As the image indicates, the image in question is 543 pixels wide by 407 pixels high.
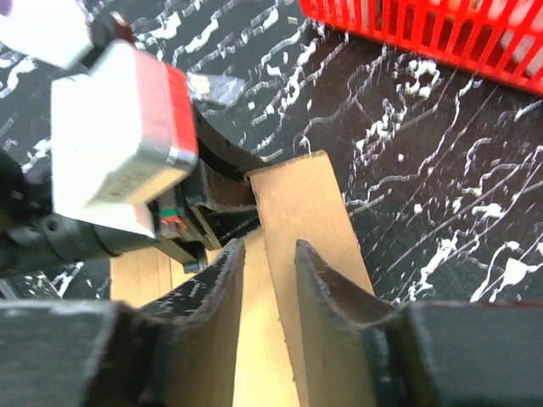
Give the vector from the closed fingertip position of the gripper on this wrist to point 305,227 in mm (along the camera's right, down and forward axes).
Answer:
(19, -8, 36)

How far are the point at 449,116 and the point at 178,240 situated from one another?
0.256 m

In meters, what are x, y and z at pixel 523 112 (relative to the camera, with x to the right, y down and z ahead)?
(0.213, -0.081, 0.281)

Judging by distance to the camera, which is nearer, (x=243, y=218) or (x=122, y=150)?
(x=122, y=150)

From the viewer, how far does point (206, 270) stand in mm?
107

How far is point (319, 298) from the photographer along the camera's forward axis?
8.5 cm

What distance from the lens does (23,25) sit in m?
0.101

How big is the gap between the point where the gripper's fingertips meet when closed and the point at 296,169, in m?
0.066

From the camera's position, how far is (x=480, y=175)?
269 mm

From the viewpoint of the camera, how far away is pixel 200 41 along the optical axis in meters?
0.386

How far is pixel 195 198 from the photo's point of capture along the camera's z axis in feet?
0.488

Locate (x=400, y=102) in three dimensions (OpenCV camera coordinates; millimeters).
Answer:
(116, -98, 308)

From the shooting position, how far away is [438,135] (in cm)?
28.9

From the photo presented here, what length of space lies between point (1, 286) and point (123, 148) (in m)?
0.330

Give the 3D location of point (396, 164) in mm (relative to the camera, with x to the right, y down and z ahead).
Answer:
(105, -36, 286)

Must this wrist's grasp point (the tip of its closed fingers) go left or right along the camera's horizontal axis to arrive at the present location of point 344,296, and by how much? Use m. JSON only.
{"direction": "right", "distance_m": 0.019}

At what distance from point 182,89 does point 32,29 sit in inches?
1.87

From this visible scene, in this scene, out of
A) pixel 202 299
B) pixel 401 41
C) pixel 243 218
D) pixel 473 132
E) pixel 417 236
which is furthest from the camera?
pixel 401 41

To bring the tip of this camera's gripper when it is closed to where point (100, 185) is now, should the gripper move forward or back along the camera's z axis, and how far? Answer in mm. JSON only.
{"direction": "back", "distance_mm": 42}

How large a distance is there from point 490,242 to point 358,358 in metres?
0.249

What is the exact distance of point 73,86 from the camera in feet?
0.345

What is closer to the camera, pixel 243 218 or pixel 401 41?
pixel 243 218

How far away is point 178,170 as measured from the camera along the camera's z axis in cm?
10.7

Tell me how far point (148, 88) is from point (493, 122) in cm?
29.4

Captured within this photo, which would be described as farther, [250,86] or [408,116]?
[250,86]

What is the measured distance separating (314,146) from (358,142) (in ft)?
0.131

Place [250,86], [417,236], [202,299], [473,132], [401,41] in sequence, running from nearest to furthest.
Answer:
[202,299]
[417,236]
[473,132]
[401,41]
[250,86]
